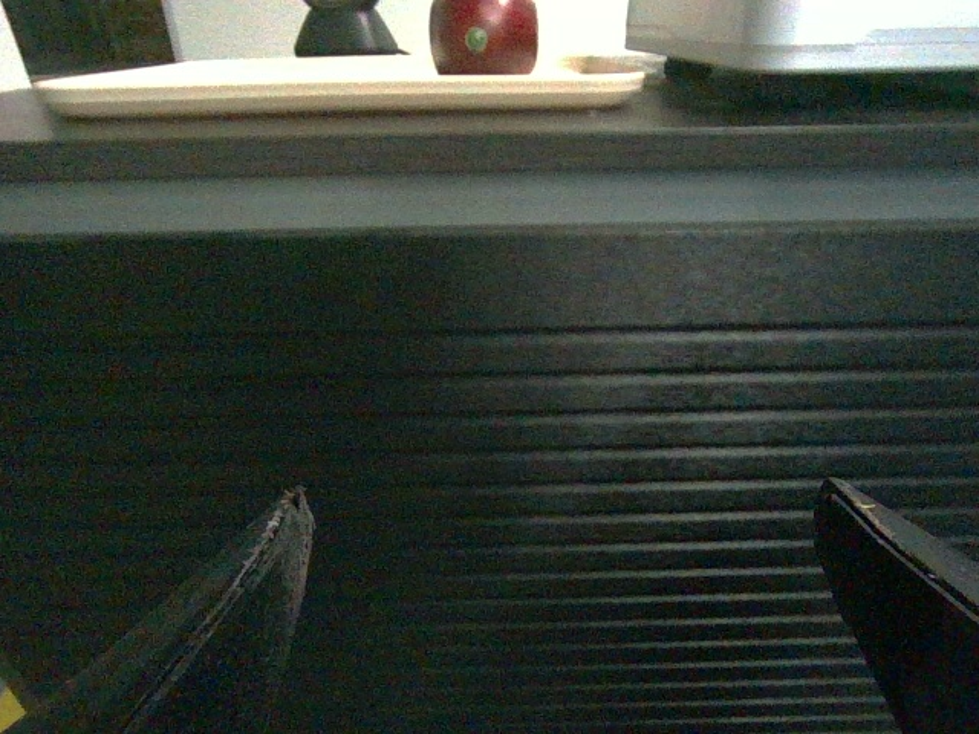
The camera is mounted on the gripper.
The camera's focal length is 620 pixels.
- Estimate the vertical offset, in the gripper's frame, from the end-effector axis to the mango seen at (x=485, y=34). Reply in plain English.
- The gripper's vertical error to the mango seen at (x=485, y=34), expressed in its own frame, is 0.062 m up.
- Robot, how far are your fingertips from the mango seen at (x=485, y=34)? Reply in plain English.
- The fingertips are 0.354 m from the mango seen at (x=485, y=34).
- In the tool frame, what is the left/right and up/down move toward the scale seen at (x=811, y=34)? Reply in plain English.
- The alignment correction needed for the scale seen at (x=811, y=34) in the gripper's frame is 0.120 m right and 0.065 m up.
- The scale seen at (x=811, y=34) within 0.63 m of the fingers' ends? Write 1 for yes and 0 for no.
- 1
